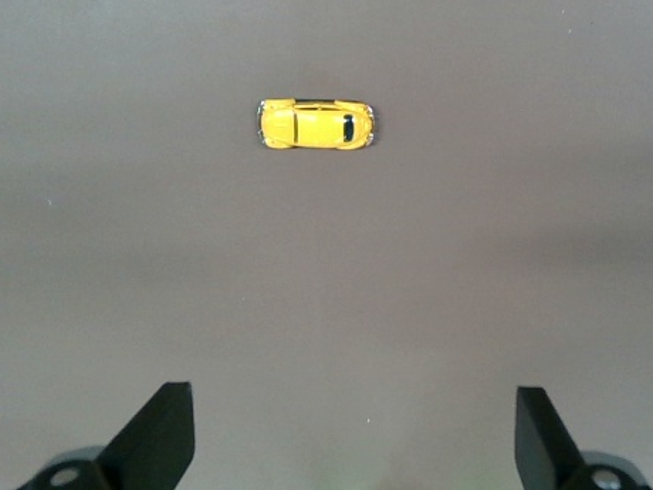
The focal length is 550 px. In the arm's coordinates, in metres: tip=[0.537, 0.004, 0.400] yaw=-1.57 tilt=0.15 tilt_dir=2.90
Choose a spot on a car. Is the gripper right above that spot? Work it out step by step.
Car: at (293, 124)
Going straight down, the gripper lands at: (394, 154)
Error right in the image ≈ -0.094 m
Error up in the image ≈ 0.035 m
Image right, in the arm's axes = (cos(yaw), sin(yaw)) = (cos(-1.57), sin(-1.57)) = (0.001, -1.000)
Image up, in the arm's axes = (-sin(yaw), cos(yaw)) = (1.000, 0.001)
Move = error right × image right + error up × image up = -0.094 × (0.001, -1.000) + 0.035 × (1.000, 0.001) = (0.035, 0.094) m
New position = tip + move = (0.537, 0.004) + (0.035, 0.094) = (0.572, 0.098) m
Distance to move = √(0.035² + 0.094²) = 0.100 m
Lined up (within 0.02 m)? 0.100 ≥ 0.02, so no
